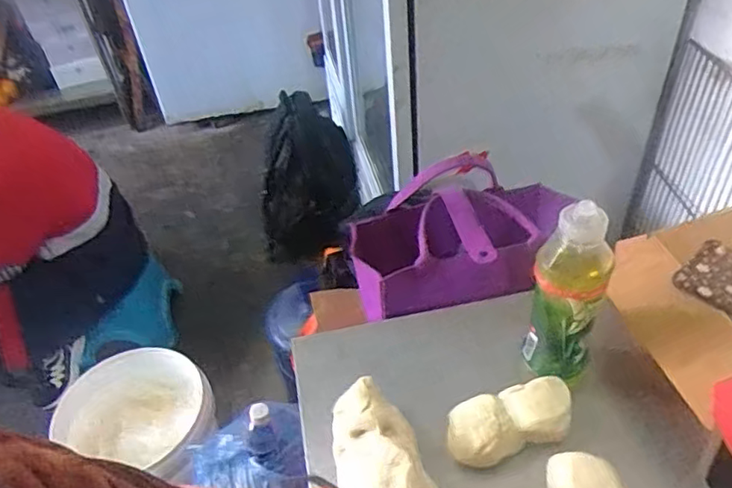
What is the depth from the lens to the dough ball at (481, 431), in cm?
60.1
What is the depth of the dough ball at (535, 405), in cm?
61.1
